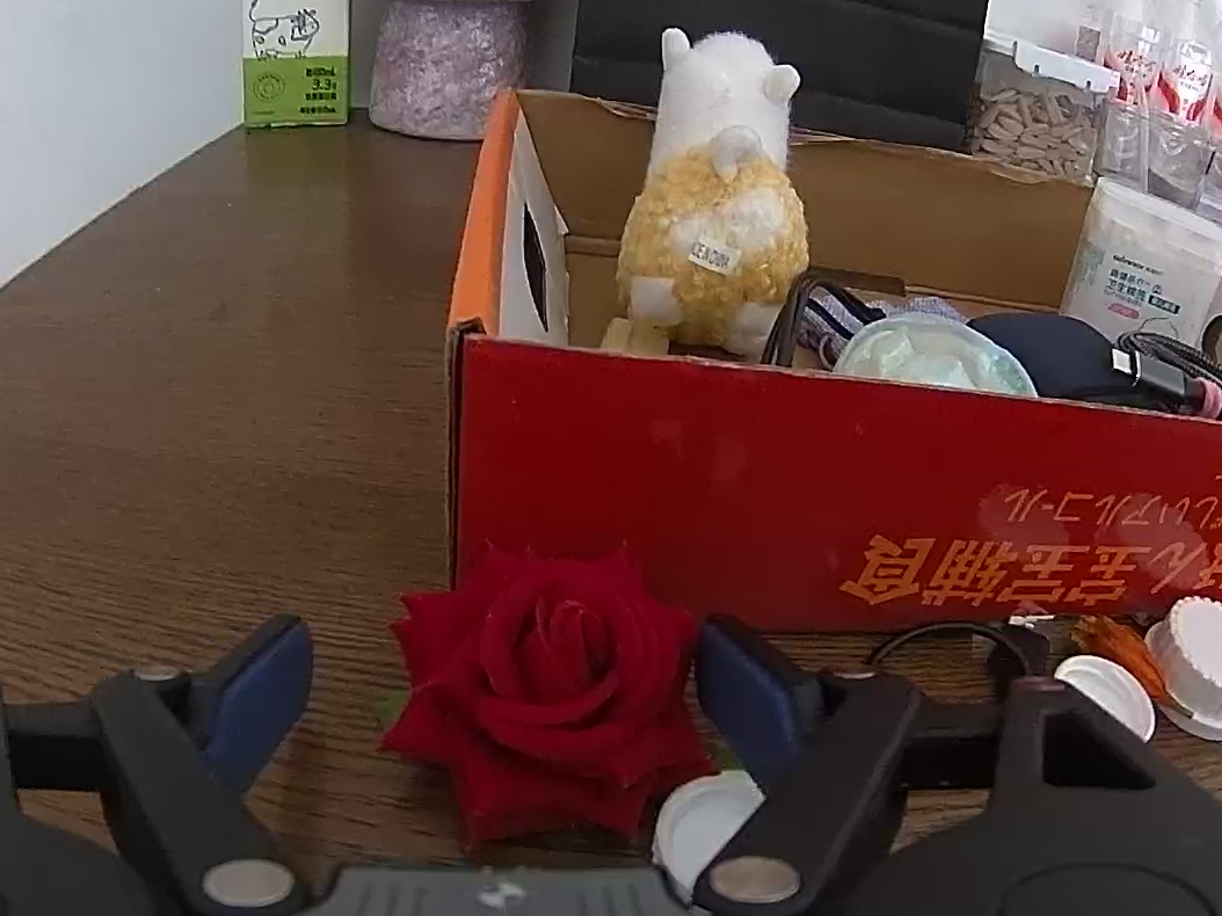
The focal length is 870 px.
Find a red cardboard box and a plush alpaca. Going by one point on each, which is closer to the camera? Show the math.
Red cardboard box: at (772, 496), depth ≈ 16.3 cm
Plush alpaca: at (714, 245), depth ≈ 22.7 cm
Depths: 16.3 < 22.7
Answer: red cardboard box
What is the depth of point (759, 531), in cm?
16.9
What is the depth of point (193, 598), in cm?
18.9
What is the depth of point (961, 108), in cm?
46.4
